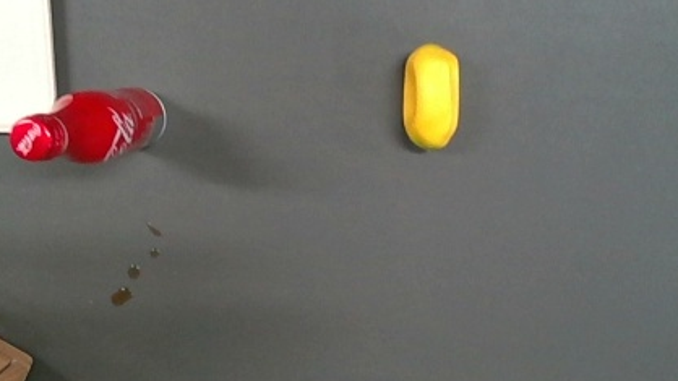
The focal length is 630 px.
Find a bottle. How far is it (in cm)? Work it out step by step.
Position in the image: (90, 127)
Edge pixels: (85, 91), (90, 162)
Size in pixels = √((90 - 85)² + (162 - 91)²) = 71 px
True size ≈ 5.1 cm
Depth = focal length × true size / size in pixels = 630 × 5.1 / 71 = 45.3 cm
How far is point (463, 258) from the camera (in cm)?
55.6
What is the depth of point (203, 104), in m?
0.540
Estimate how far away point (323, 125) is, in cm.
53.8
